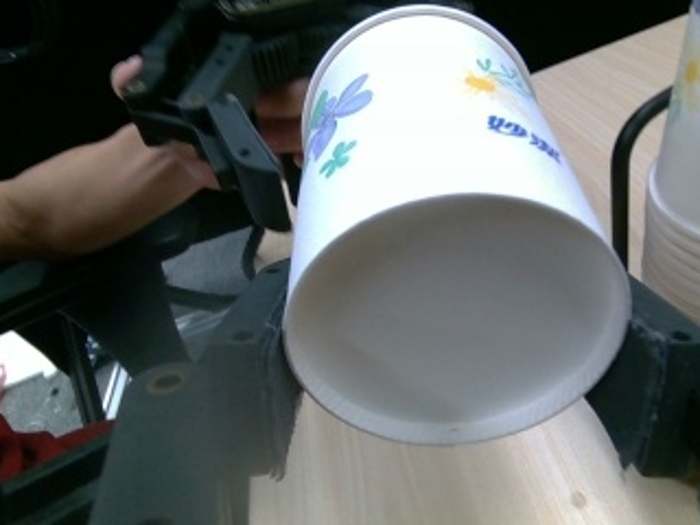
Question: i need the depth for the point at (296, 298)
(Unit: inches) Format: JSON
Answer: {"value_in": 2.5}

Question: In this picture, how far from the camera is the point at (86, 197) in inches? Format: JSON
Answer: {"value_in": 15.0}

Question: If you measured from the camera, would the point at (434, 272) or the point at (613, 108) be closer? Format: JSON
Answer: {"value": "point at (434, 272)"}

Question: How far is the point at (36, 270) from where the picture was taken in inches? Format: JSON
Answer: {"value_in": 17.9}

